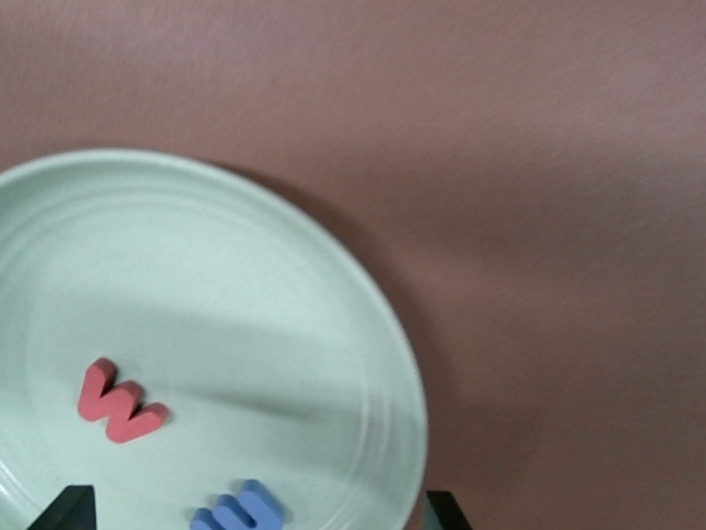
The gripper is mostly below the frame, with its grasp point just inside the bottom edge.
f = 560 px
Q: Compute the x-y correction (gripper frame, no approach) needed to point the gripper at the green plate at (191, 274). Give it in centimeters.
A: Left 2.7 cm and up 7.1 cm.
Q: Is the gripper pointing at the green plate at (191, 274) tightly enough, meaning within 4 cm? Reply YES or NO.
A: NO.
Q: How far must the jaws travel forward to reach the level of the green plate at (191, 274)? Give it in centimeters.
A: 4.3 cm.
